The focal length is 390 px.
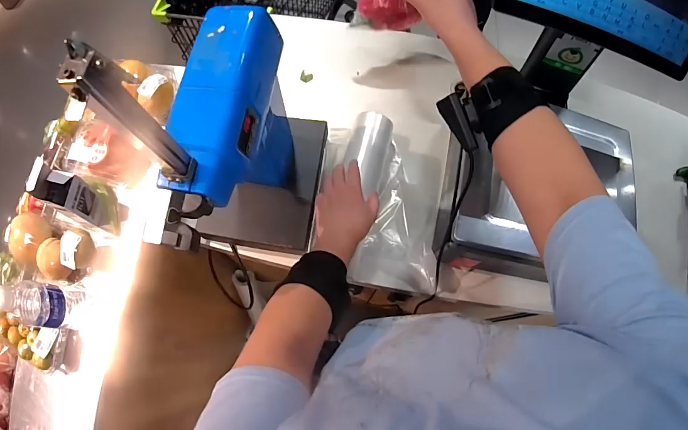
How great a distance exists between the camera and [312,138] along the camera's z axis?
702mm

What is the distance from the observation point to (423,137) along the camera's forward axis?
76.7 centimetres

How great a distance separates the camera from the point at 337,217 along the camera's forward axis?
1.937 feet

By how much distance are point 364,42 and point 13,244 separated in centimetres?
82.1

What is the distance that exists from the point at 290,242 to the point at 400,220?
0.201m

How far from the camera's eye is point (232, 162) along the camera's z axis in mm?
392

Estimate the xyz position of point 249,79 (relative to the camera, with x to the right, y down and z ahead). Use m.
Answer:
(-0.106, -0.151, 0.406)

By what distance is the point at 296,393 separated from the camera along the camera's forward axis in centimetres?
32.6

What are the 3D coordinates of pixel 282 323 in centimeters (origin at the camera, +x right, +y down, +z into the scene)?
(-6.4, 11.8, 40.2)

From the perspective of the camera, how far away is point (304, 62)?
0.817 meters

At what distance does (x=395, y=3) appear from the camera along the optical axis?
0.688 meters

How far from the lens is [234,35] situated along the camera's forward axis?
0.396 metres

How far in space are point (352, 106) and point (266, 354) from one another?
58.2 centimetres

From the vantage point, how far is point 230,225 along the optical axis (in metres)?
0.662

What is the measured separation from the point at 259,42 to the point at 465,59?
0.245 m

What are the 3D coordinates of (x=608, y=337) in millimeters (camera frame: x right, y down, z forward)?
(183, 89, 213)
